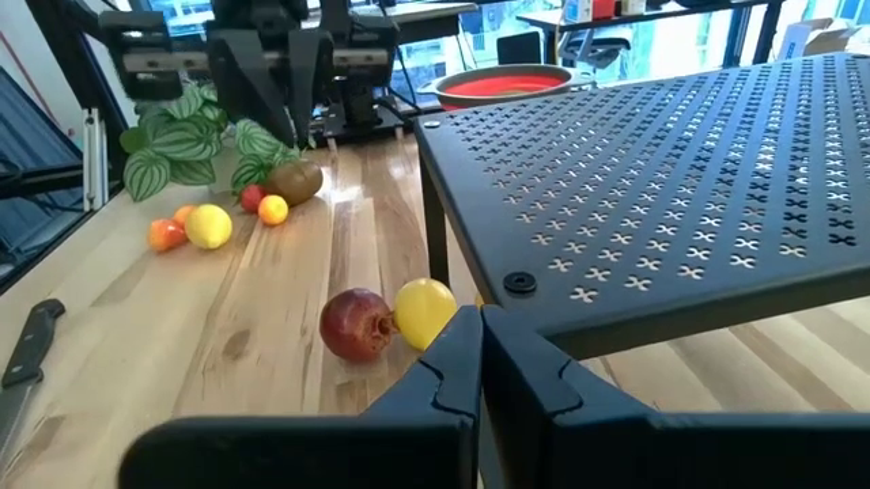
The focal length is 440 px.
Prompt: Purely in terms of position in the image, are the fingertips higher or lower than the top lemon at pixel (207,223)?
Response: lower

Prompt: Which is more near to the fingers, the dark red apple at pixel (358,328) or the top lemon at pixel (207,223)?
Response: dark red apple

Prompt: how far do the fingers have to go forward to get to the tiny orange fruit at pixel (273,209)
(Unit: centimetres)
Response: 38.2

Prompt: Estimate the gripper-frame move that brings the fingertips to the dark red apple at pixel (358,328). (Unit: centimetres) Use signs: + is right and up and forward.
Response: -6.6, -9.1, 14.7

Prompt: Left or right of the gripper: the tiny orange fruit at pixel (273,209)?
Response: left

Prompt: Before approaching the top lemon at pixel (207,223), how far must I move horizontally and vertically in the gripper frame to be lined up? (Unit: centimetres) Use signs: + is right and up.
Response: -25.9, -8.2

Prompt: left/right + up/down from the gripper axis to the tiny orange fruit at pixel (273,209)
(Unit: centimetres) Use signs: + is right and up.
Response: -20.4, -8.0

